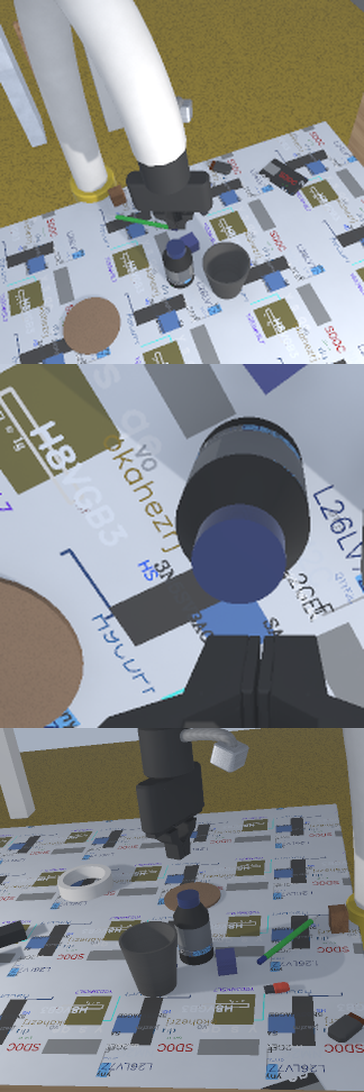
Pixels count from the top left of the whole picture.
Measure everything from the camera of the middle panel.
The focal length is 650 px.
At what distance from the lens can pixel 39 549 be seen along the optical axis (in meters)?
0.326

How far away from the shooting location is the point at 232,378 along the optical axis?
27.9cm

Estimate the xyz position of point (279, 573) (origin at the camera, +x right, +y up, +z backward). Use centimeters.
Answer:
(3.1, -0.9, -20.5)

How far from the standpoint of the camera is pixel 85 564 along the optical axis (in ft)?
1.070

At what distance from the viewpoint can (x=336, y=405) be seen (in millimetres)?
277

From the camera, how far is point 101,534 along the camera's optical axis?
31.8 centimetres

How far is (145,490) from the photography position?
1.004 ft

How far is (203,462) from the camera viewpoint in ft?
0.793

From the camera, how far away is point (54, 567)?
329mm

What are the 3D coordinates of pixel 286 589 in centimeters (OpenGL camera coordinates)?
(5.1, -2.2, -31.8)
